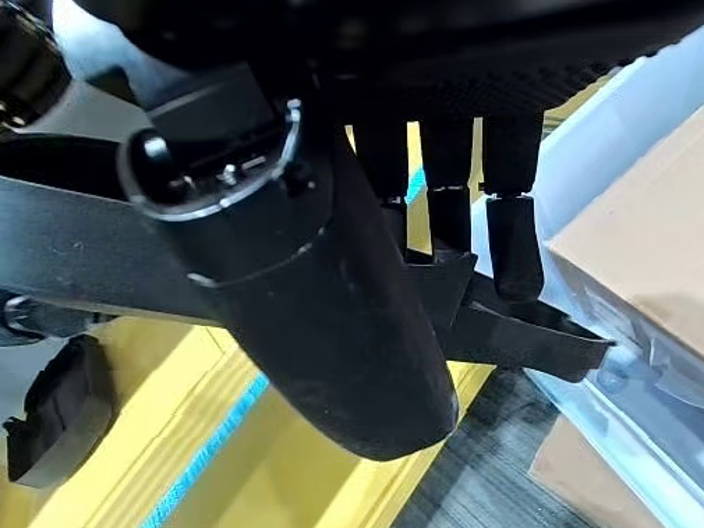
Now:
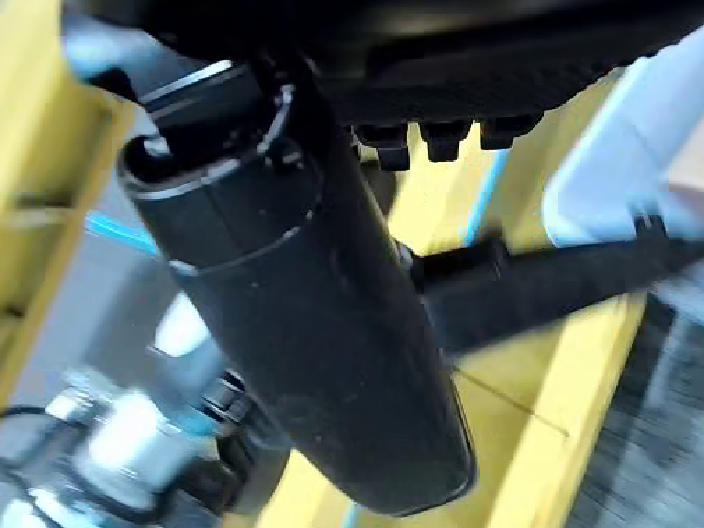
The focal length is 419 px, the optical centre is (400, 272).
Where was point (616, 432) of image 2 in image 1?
[457, 453]
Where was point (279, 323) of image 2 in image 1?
on the gripper
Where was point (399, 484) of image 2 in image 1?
on the gripper
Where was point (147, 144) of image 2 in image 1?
on the gripper
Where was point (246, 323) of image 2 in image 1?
on the gripper
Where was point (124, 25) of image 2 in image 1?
on the gripper
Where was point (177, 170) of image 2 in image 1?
on the gripper
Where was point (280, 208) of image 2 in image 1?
on the gripper
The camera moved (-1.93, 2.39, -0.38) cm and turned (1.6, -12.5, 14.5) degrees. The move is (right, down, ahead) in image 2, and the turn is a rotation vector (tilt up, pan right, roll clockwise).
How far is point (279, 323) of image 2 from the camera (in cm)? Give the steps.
Same point in image 1: it moves with the camera, so can't triangulate
Estimated depth: about 6.5 cm
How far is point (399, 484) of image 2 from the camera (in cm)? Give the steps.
Same point in image 1: it moves with the camera, so can't triangulate
Estimated depth: about 9.1 cm
